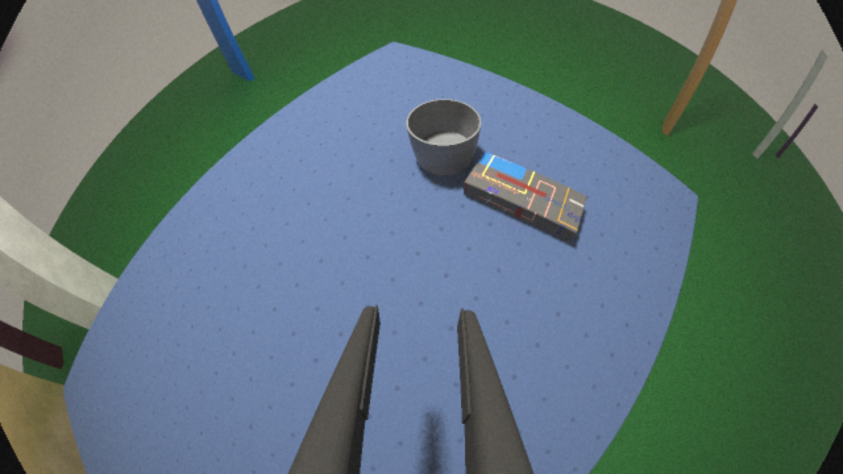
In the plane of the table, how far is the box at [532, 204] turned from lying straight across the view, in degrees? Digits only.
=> 31
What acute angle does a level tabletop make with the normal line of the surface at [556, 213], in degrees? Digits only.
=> 89
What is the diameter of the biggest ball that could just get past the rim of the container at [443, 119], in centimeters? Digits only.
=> 6.5
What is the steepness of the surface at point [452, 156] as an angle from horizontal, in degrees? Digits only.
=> 85
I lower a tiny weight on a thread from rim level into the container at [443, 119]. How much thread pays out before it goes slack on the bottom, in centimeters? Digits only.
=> 3.9
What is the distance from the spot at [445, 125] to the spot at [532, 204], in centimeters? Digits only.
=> 12.8
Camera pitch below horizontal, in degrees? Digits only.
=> 62
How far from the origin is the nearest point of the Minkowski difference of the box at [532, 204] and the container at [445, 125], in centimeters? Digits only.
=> 0.7
